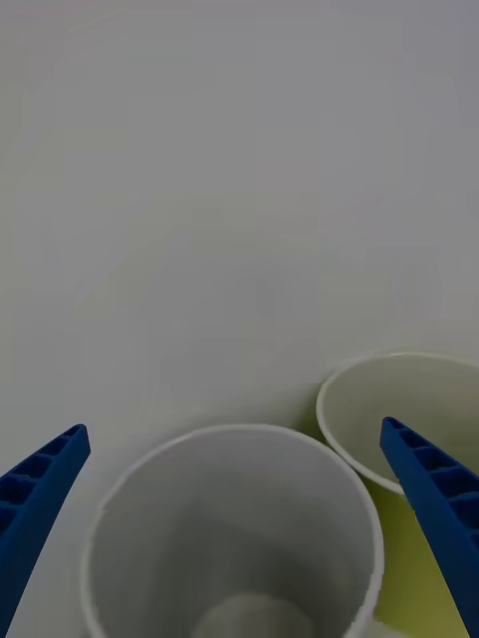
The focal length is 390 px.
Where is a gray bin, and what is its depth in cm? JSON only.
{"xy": [230, 519], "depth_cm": 38.2}
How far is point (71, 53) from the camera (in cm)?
26.8
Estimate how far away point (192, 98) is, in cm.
30.3
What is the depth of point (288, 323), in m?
0.39
